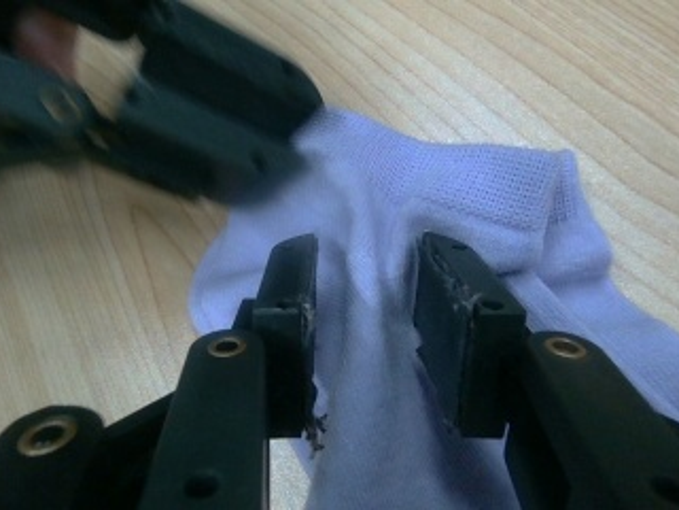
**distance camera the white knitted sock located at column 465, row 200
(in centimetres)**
around 9.4 cm

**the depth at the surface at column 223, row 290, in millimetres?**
around 106 mm

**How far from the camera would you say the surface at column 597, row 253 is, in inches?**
around 3.7 in

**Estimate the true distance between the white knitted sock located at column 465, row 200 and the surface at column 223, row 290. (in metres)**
around 0.057 m

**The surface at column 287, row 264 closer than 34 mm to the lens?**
nope

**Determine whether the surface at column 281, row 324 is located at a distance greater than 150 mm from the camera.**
nope

